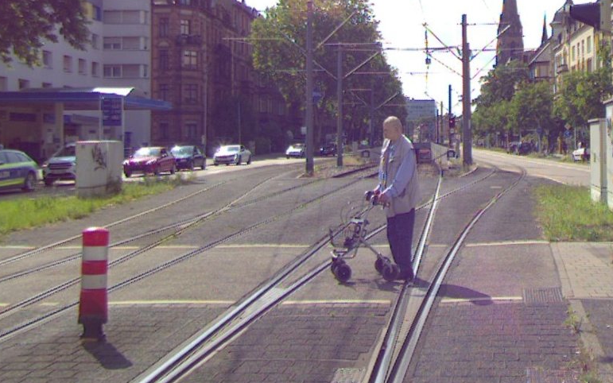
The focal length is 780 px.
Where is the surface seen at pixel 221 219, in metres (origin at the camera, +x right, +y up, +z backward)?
(-1.41, -0.45, -13.97)

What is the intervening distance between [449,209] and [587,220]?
3.97 m

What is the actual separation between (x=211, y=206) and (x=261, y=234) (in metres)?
4.70

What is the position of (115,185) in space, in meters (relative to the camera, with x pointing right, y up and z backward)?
(-4.95, 0.20, -21.95)

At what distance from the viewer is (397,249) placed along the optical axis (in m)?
8.52

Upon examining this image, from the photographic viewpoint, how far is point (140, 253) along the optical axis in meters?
10.4

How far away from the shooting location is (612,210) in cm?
1281

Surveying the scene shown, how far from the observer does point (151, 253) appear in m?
10.5

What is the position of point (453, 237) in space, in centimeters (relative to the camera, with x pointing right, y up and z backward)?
(211, -64, -1107)

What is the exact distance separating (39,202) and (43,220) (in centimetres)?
186

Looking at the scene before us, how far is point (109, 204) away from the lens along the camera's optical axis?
1695 cm

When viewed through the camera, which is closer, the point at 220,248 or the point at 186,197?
the point at 220,248

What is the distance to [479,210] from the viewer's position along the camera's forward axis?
14363 millimetres

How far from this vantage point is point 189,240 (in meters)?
11.5

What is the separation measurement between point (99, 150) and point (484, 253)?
14129mm

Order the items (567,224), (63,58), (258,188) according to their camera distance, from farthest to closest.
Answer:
(63,58)
(258,188)
(567,224)

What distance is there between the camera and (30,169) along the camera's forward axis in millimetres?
29405

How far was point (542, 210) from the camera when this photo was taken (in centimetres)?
1343

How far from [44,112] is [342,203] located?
63.0 metres

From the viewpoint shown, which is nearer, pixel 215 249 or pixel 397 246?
pixel 397 246

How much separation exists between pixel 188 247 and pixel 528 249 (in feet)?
14.6

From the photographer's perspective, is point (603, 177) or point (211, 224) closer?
point (211, 224)

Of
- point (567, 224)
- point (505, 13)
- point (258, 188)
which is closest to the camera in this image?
point (567, 224)
